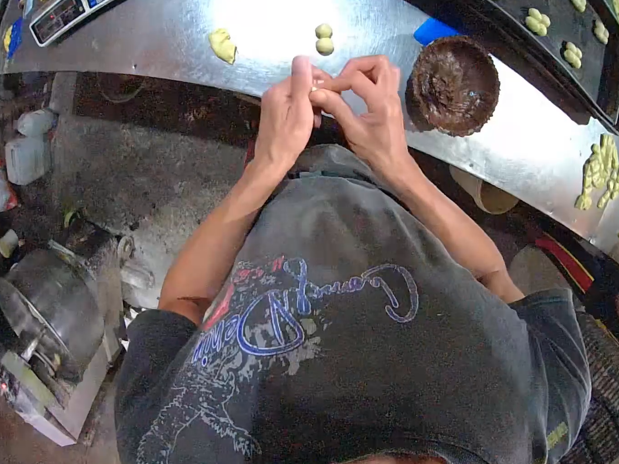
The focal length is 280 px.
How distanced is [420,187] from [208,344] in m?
0.28

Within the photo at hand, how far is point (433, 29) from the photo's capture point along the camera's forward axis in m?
0.42

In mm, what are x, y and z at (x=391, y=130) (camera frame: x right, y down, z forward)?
(85, -106, 271)

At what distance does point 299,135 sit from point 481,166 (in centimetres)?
52.5

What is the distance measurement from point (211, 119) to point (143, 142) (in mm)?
395

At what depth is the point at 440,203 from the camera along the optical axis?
12.79 inches

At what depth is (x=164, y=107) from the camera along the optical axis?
3.778ft

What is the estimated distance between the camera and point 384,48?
0.46 meters

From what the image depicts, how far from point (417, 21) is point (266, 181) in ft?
1.56

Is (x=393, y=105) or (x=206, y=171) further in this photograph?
(x=206, y=171)

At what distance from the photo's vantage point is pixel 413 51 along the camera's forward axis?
45.5cm

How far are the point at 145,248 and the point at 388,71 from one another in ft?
5.53

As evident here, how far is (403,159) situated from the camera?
30.1 centimetres

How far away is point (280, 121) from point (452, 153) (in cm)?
46.7

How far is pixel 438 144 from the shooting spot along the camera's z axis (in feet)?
1.83

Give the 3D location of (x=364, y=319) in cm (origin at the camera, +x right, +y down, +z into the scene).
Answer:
(3.7, 6.1, 18.4)

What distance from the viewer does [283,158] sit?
300 millimetres

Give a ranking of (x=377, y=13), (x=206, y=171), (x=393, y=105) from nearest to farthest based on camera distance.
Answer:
(x=393, y=105), (x=377, y=13), (x=206, y=171)

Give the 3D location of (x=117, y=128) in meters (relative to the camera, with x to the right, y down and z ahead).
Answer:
(-1.022, -0.529, 1.140)

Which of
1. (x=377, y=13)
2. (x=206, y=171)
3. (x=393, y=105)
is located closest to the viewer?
(x=393, y=105)

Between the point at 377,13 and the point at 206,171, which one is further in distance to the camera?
the point at 206,171

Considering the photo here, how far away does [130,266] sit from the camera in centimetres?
150.8
